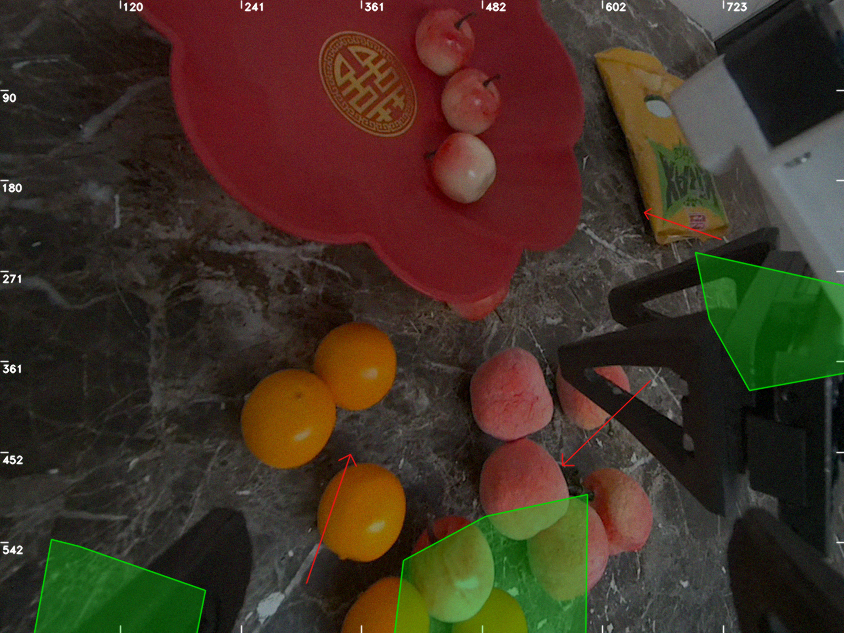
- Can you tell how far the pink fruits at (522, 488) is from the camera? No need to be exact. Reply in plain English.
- Around 23 cm.
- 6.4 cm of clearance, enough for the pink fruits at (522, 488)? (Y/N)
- Y
